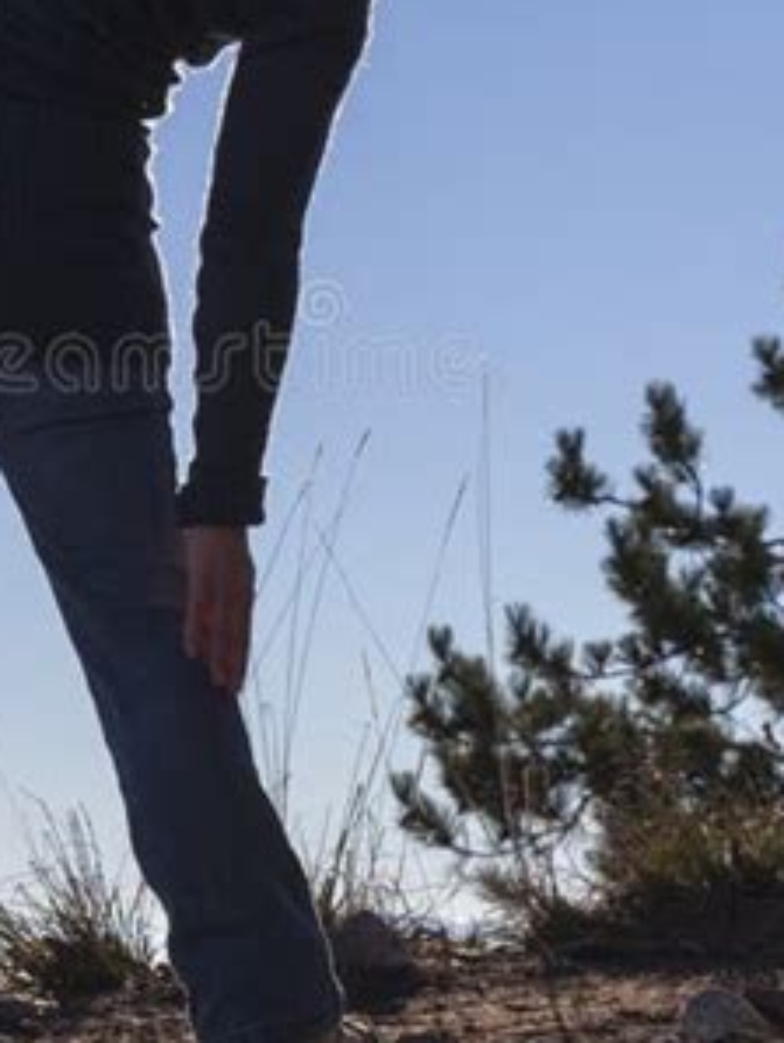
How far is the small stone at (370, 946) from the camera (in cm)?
472.3
